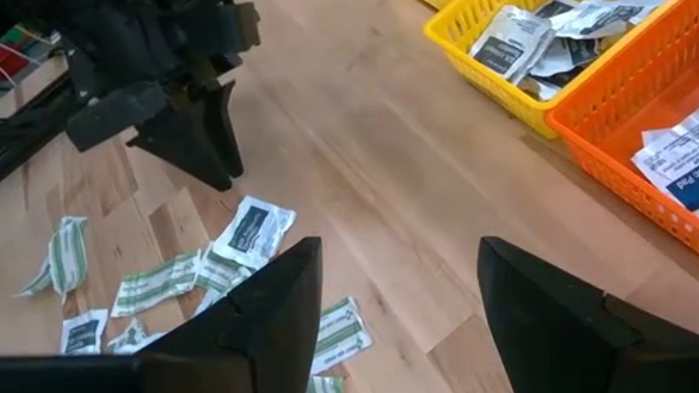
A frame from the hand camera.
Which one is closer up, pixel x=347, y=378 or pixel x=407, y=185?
pixel x=347, y=378
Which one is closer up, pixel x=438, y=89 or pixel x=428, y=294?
pixel x=428, y=294
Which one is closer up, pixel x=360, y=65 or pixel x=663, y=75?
pixel x=663, y=75
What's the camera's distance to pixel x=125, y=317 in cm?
37.4
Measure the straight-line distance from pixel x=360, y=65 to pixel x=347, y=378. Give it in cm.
25.4
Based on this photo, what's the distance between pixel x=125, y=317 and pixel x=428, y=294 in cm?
25.0
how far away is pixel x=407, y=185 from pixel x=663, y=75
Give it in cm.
17.2
